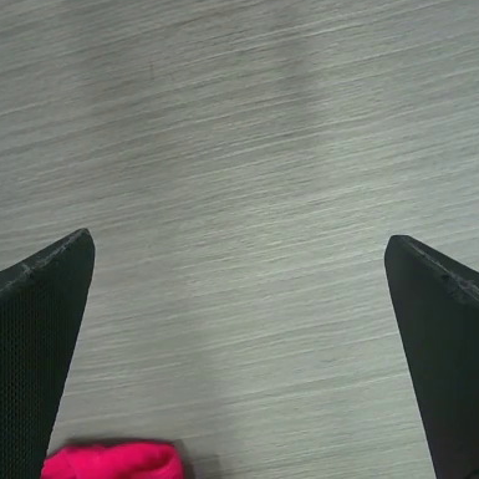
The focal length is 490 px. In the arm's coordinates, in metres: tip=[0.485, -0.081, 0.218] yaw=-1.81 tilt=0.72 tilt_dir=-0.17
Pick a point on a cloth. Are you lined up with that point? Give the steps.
Cloth: pixel (136, 459)
Spot straight below the gripper: (263, 164)
Error right in the image ≈ -0.101 m
Error up in the image ≈ -0.241 m
Image right, in the arm's axes = (cos(yaw), sin(yaw)) = (cos(-1.81), sin(-1.81)) = (-0.237, -0.972)
Image up, in the arm's axes = (-sin(yaw), cos(yaw)) = (0.972, -0.237)
Move = error right × image right + error up × image up = -0.101 × (-0.237, -0.972) + (-0.241) × (0.972, -0.237) = (-0.210, 0.155) m
New position = tip + move = (0.485, -0.081) + (-0.210, 0.155) = (0.275, 0.074) m
Distance to move = √((-0.210)² + 0.155²) = 0.261 m
Lined up (within 0.02 m)? 0.261 ≥ 0.02, so no
